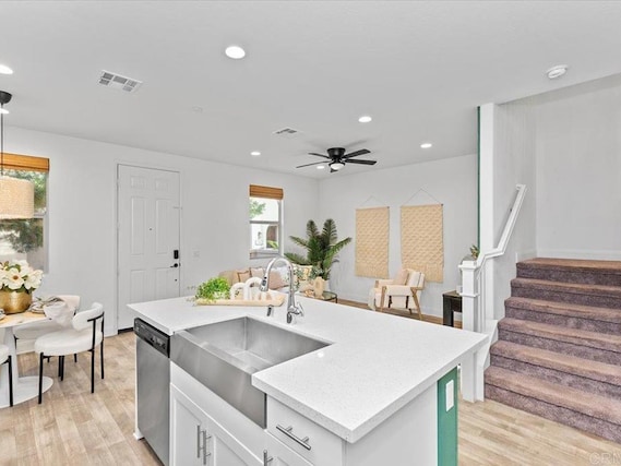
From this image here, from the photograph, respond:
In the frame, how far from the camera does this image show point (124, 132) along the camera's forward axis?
159 inches

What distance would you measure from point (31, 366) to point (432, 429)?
13.4ft

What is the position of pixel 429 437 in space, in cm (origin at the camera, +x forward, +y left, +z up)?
(134, -46, -80)

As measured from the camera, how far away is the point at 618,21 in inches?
79.8

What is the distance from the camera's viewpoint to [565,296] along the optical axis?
342 centimetres

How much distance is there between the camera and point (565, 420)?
2.59 metres

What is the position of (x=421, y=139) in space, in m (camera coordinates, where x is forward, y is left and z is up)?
(4.50, -1.45, 1.23)

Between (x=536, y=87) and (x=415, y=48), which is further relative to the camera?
(x=536, y=87)

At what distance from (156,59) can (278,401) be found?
7.79 feet

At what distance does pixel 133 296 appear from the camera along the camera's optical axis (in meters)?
4.73

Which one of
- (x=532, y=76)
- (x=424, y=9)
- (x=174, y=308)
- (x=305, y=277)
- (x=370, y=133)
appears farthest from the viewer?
(x=305, y=277)

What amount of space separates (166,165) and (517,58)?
4.51m

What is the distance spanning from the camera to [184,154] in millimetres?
5176

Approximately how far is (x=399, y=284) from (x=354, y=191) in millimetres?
2263

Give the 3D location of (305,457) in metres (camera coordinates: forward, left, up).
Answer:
(1.06, 0.02, -0.70)

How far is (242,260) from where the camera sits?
20.1ft

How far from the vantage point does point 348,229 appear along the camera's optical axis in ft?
23.2

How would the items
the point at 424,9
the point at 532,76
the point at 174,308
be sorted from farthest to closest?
the point at 532,76 > the point at 174,308 > the point at 424,9

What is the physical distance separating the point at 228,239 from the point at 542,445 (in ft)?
15.9

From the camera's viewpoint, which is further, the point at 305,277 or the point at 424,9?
the point at 305,277

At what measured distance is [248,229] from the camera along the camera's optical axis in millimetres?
6207

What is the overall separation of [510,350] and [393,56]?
265 cm
